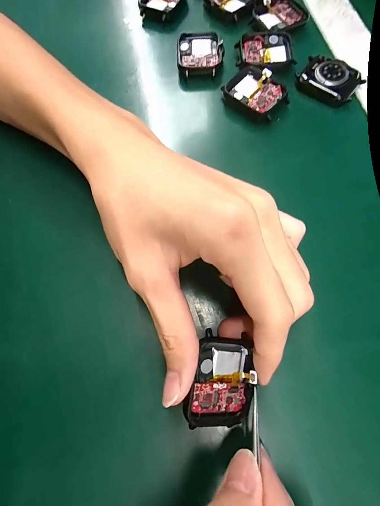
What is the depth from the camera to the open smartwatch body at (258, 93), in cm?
20.8
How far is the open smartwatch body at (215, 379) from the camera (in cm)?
14.2
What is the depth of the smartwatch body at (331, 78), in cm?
21.4
